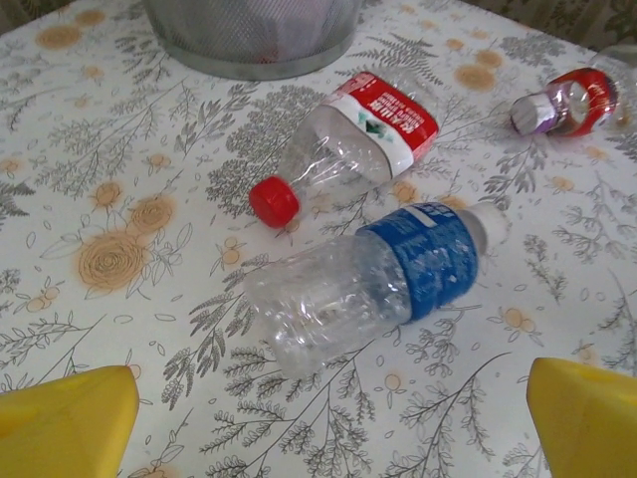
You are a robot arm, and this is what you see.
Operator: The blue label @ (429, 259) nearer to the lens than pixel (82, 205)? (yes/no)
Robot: yes
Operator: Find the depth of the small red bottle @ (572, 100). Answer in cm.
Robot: 31.1 cm
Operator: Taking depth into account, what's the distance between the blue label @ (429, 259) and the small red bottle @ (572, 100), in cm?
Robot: 22.5 cm
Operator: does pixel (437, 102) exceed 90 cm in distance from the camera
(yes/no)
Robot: no
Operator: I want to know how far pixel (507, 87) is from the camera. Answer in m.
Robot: 0.383 m
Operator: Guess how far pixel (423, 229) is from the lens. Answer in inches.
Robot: 8.1 in
